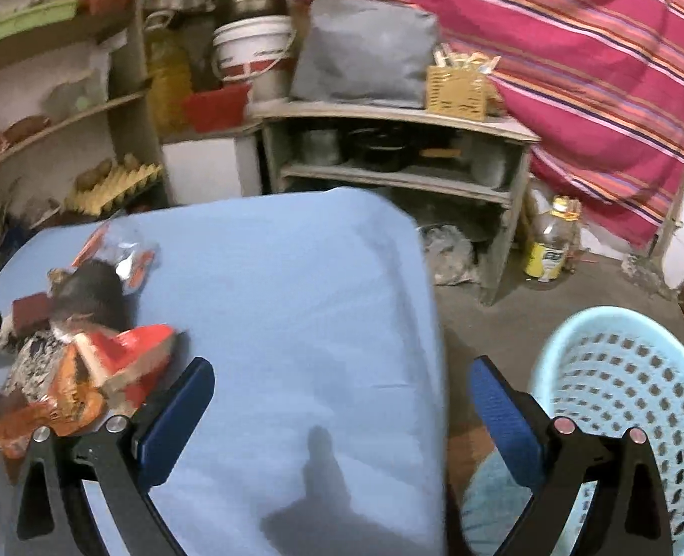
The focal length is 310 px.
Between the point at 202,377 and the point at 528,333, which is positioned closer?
the point at 202,377

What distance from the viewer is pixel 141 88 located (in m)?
0.654

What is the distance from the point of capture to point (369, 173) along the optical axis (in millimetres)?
863

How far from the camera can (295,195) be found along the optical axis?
0.399 metres

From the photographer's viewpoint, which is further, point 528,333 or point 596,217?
point 596,217

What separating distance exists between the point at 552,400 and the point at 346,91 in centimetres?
90.7

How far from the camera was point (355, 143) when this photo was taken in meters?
0.845

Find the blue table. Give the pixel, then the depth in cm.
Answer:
(288,306), 24.6 cm

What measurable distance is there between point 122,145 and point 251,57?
0.543m

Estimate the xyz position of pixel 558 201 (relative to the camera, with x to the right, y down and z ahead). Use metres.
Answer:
(0.738, -0.258, 0.842)

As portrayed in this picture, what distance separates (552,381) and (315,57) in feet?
3.322

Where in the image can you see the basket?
[638, 406]

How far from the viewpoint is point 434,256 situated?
97.7 cm

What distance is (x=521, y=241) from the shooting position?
104.1cm

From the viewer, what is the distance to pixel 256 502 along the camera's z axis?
130 millimetres

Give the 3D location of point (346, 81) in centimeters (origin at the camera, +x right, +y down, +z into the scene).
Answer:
(1.4, -56.7, 76.8)

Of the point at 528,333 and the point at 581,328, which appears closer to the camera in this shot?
the point at 581,328

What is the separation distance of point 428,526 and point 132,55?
1156 millimetres

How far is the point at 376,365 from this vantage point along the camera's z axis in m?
0.200
